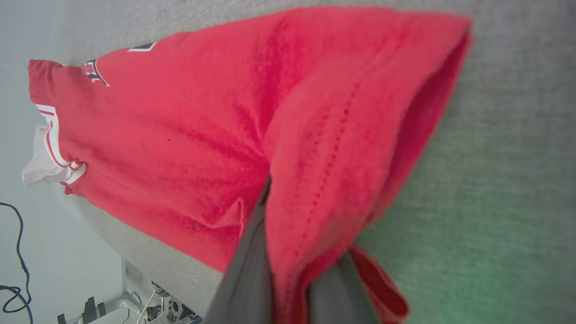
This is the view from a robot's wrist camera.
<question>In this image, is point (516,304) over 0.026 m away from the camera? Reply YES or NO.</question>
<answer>YES.</answer>
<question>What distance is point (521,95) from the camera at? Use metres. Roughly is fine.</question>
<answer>0.06 m.</answer>
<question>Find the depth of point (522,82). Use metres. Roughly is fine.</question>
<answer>0.06 m.</answer>
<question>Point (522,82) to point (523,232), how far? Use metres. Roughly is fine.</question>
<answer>0.04 m.</answer>
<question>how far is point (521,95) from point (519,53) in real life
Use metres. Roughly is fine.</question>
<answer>0.01 m.</answer>
